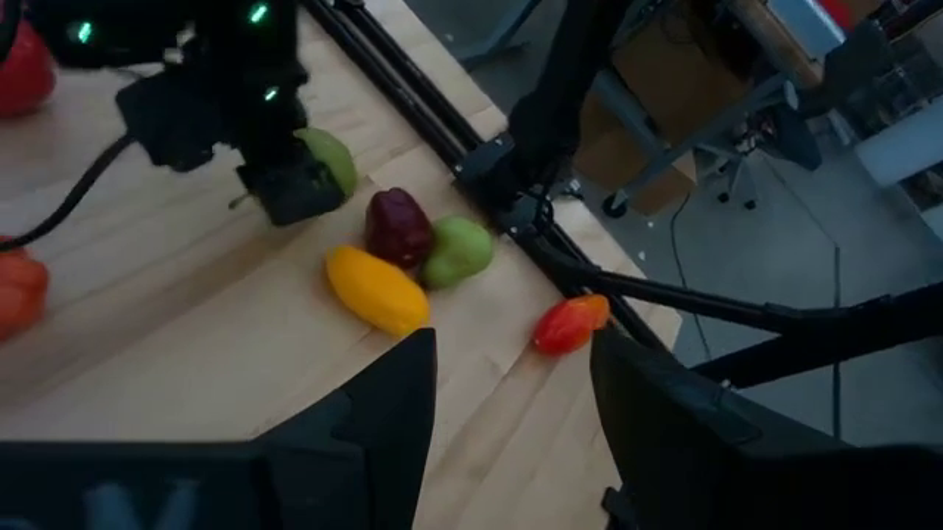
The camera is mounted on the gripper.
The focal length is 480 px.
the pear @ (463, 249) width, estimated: 6.3 centimeters
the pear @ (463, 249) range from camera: 50.9 centimeters
